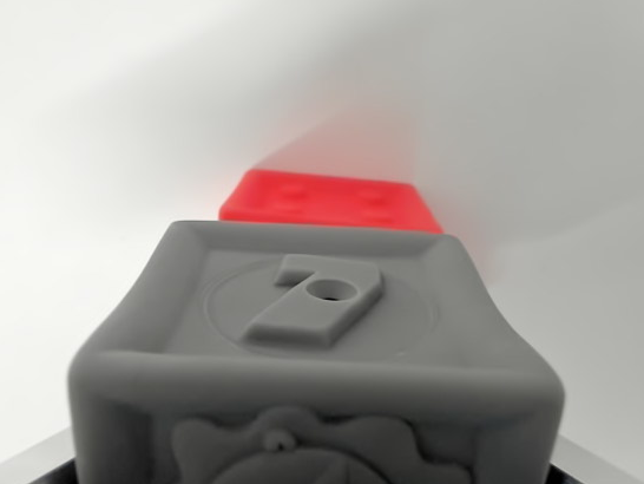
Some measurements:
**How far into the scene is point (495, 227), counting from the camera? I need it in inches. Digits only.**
7.6

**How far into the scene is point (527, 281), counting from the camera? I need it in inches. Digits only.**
7.8

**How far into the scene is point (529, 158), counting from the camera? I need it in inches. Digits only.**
7.3

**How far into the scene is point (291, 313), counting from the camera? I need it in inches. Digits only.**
3.2

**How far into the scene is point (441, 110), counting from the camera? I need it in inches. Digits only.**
7.2

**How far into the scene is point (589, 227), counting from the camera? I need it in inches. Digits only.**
7.6

